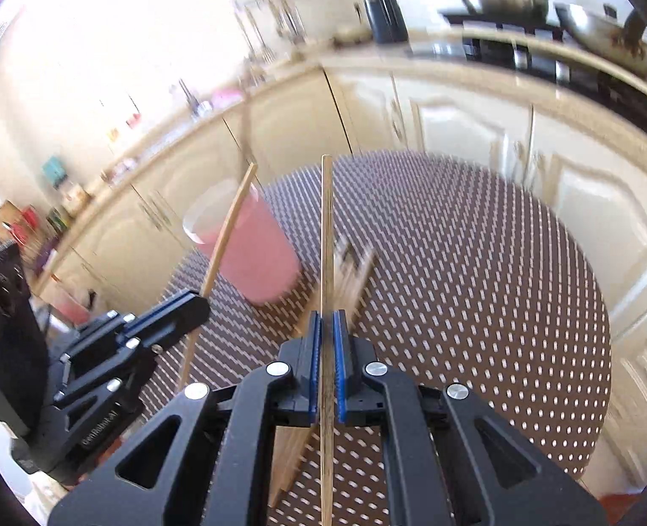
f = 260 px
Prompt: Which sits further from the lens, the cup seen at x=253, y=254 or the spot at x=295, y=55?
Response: the spot at x=295, y=55

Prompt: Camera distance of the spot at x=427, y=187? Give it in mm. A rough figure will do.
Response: 280 millimetres

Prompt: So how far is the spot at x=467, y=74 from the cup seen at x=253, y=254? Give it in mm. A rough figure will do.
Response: 460 millimetres

